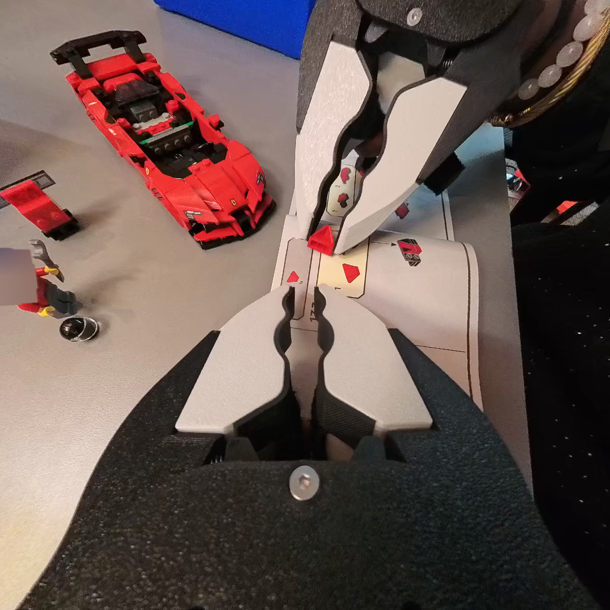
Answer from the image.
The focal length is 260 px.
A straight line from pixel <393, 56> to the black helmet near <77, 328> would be 21.7 centimeters long.
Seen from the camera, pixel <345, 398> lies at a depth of 7.0 centimeters.
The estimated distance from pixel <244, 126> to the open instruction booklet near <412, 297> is 20.7 centimeters.
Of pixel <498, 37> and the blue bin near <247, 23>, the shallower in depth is pixel <498, 37>.
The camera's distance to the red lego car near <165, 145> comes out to 18.7 centimeters.
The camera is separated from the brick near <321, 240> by 15.7 centimeters.
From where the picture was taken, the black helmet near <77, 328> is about 13.8 centimeters away.
